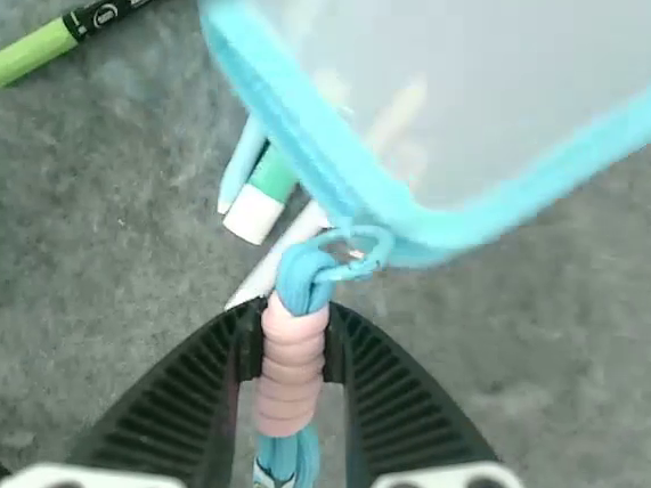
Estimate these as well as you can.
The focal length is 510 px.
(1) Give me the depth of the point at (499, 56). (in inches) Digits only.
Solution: 9.4
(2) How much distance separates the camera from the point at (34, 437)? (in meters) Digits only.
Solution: 0.251
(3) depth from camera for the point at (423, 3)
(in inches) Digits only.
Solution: 9.1
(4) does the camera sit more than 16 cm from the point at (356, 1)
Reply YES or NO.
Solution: YES
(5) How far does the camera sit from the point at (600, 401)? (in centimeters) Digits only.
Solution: 28.0
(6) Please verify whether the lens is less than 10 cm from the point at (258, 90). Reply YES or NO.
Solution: NO
